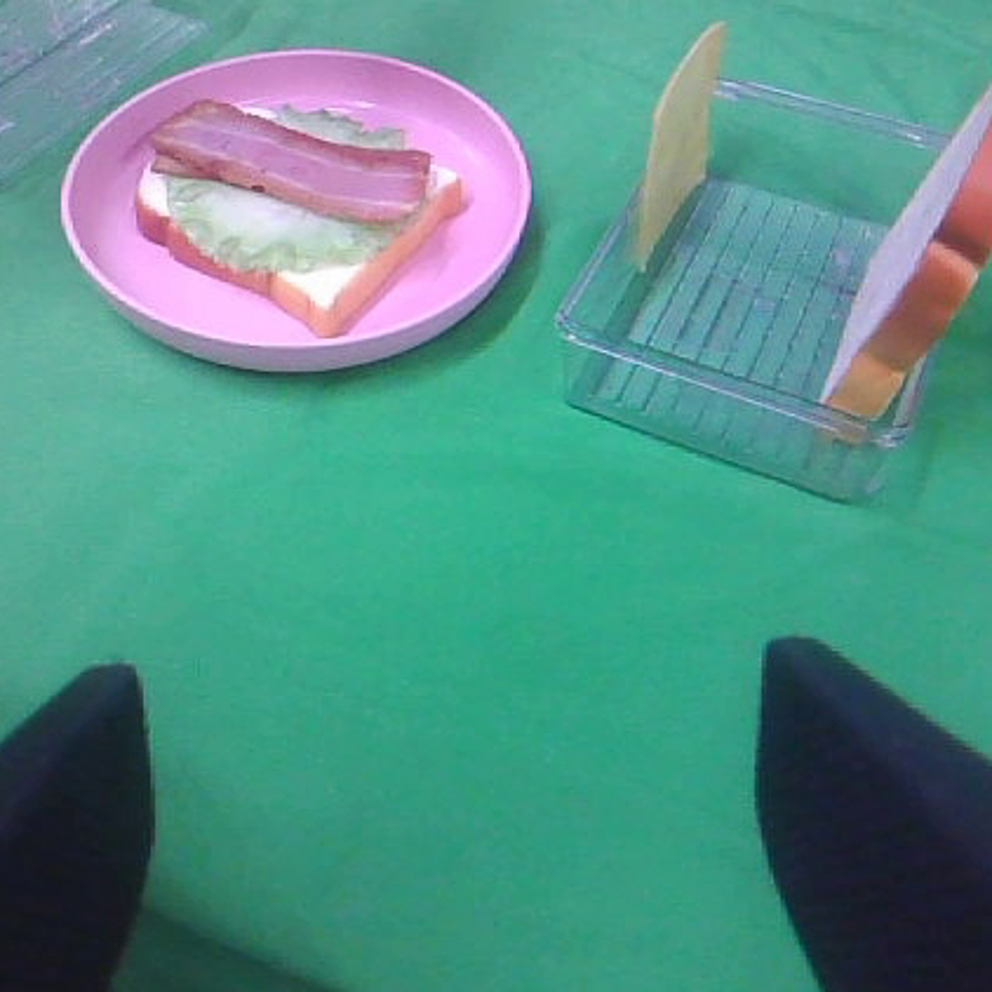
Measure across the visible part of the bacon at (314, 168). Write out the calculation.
True size ≈ 12.8 cm
Edges: (155, 129), (424, 195)
Apparent size = sqrt((424 - 155)^2 + (195 - 129)^2) = 277 px
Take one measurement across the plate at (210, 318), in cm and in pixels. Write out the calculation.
True size ≈ 20.1 cm
Edges: (62, 210), (527, 210)
Apparent size = 527 - 62 = 465 px
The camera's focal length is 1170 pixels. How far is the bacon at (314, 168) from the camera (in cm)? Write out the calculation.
Distance = focal length * true size / apparent size = 1170 * 12.8 / 277 = 54.1 cm
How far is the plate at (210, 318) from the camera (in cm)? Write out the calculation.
Distance = focal length * true size / apparent size = 1170 * 20.1 / 465 = 50.6 cm
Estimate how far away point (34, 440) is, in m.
0.457
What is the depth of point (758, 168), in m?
0.576
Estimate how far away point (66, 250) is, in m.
0.530
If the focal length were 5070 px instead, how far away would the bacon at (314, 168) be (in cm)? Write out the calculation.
Distance = focal length * true size / apparent size = 5070 * 12.8 / 277 = 234.3 cm
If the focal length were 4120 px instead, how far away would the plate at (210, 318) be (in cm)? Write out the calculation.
Distance = focal length * true size / apparent size = 4120 * 20.1 / 465 = 178.1 cm
